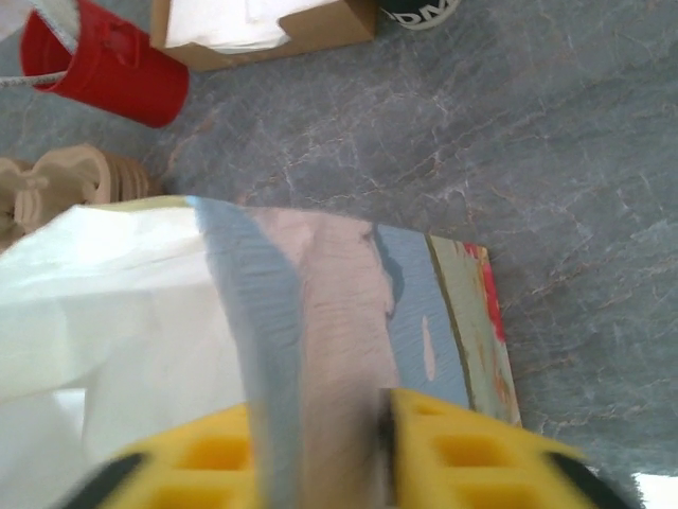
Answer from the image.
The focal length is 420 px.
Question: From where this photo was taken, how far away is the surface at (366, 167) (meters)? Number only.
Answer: 0.343

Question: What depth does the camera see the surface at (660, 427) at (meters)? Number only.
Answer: 0.247

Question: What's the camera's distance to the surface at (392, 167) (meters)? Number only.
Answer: 0.332

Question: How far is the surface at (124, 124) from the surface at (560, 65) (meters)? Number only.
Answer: 0.464

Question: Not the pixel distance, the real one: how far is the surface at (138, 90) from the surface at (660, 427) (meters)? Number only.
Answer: 0.497

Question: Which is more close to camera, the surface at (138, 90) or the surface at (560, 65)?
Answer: surface at (560, 65)

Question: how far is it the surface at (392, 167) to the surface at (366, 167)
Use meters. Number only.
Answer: 0.023

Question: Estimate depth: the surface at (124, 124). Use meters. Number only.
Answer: 0.493

